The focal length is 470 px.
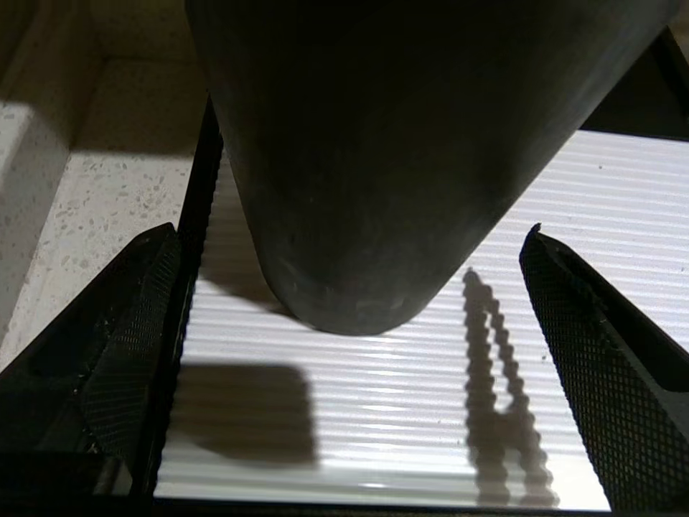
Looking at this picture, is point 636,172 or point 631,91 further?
point 631,91

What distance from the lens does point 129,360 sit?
84mm

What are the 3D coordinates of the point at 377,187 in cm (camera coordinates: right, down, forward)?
(0.5, -1.1, 7.2)

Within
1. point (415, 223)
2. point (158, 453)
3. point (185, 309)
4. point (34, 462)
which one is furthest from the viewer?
point (185, 309)

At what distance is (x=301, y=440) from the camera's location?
0.123m

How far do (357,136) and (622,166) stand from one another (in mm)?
167

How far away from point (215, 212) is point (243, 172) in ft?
0.235

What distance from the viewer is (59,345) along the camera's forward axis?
7.4cm

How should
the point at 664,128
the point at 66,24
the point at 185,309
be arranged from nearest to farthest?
1. the point at 185,309
2. the point at 664,128
3. the point at 66,24

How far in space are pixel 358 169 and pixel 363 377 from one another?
0.263 ft

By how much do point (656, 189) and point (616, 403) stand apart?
13.2cm

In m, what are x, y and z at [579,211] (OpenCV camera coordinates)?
(0.086, -0.017, 0.178)

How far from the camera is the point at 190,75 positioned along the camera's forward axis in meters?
0.285

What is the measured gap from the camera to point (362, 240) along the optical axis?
8.7 cm

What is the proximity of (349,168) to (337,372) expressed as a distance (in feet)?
0.259

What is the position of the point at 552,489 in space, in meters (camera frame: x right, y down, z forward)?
(0.055, 0.061, 0.127)

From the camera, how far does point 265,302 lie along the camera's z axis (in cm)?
14.1

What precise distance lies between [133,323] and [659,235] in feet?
0.603

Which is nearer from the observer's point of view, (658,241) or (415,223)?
(415,223)

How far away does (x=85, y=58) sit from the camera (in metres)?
0.257

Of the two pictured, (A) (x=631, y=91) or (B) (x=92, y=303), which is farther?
(A) (x=631, y=91)

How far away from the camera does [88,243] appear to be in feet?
0.711

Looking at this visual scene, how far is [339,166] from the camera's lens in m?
0.069
